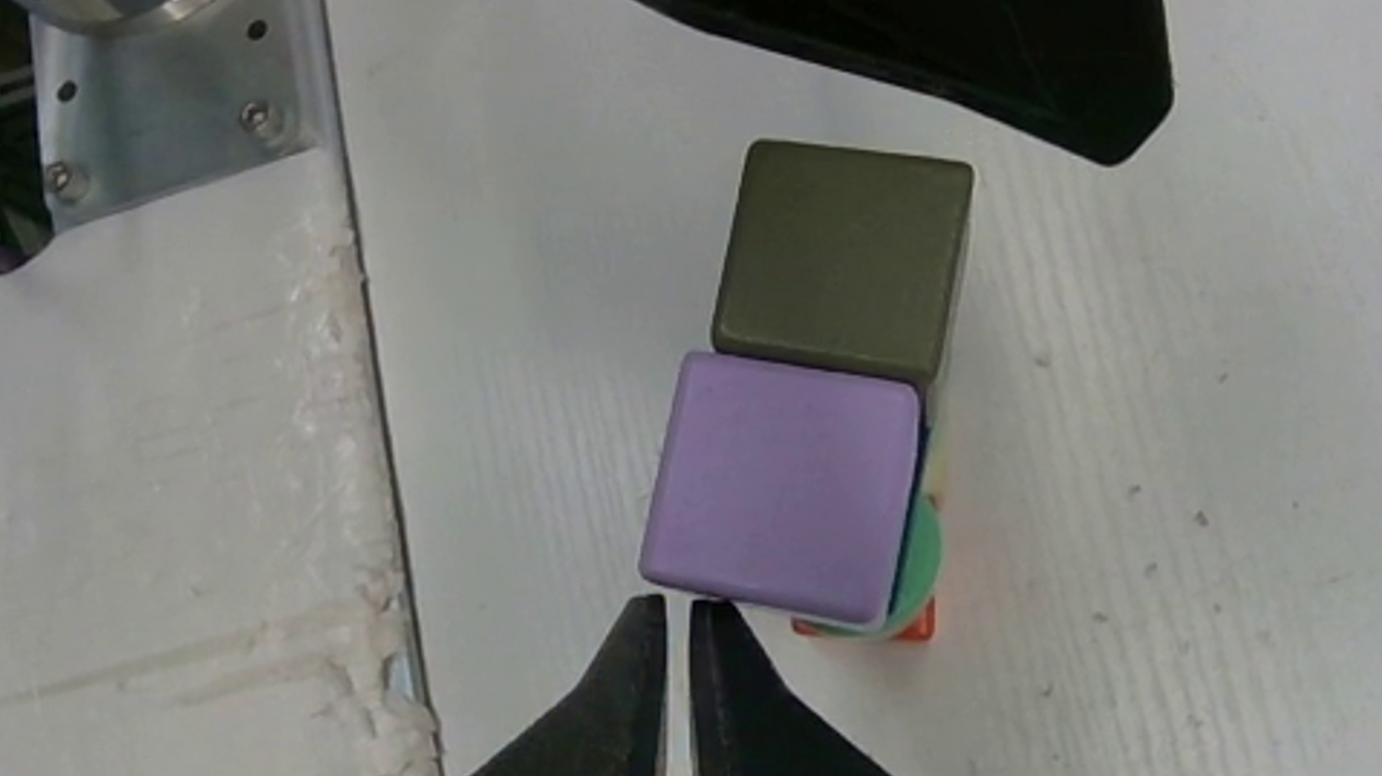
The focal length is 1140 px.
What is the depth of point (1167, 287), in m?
0.264
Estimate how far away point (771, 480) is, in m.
0.137
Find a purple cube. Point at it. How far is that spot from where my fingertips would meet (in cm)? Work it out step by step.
Where the fingertips would meet: pixel (684, 596), depth: about 14.9 cm
Purple cube: pixel (783, 491), depth: about 13.6 cm
Ahead = object depth - fingertip depth = 13.6 - 14.9 = -1.3 cm
Right of the fingertips: about 1.2 cm
Down from the fingertips: about -1.4 cm
Straight-line distance = sqrt(ahead^2 + right^2 + down^2) = sqrt((-1.3)^2 + 1.2^2 + (-1.4)^2) = 2.3 cm
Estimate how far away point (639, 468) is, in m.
0.279
